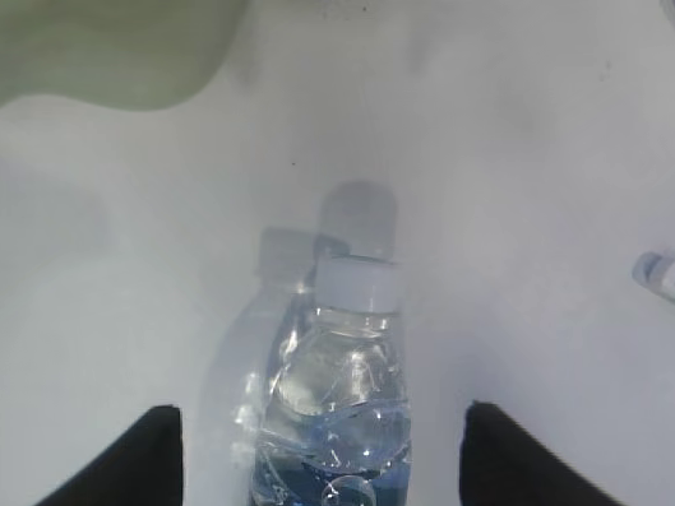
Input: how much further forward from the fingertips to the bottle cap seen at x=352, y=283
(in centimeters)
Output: Along where the gripper points, the separation between its tips and the bottle cap seen at x=352, y=283 is 10.5 cm.
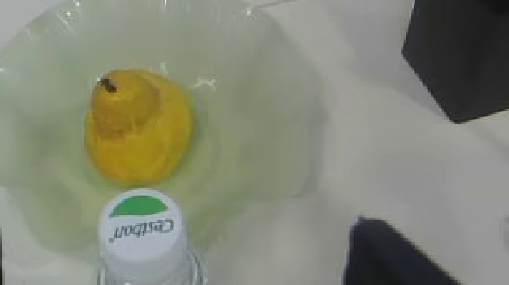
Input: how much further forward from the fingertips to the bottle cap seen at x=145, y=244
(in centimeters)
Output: Along where the gripper points, the separation between its tips and the bottle cap seen at x=145, y=244 is 13.5 cm.
